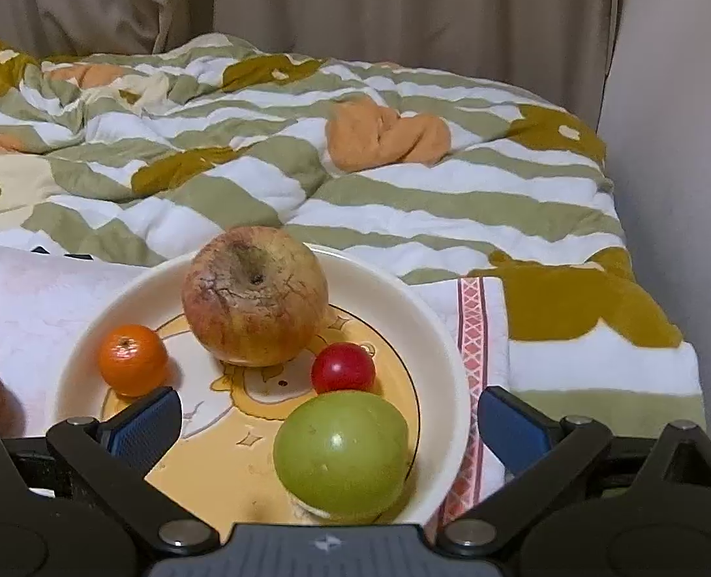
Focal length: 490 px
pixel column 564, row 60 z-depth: 114.0 cm
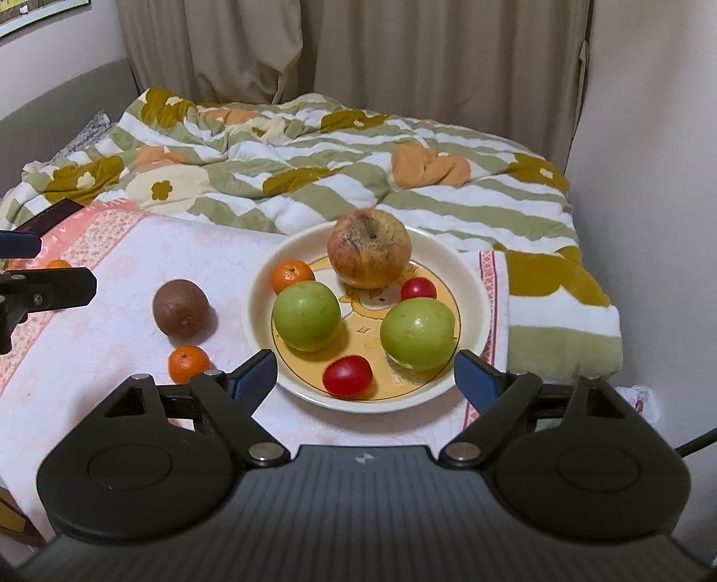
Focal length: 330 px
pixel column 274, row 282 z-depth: 28.3 cm
